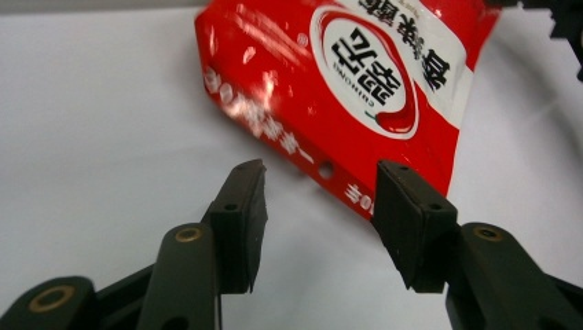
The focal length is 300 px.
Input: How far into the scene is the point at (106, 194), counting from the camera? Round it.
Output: 11 cm
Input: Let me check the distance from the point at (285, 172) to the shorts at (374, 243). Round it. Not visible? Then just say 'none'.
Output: none
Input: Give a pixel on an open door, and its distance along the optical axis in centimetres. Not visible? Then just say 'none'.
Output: none
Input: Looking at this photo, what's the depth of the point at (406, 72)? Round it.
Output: 18 cm
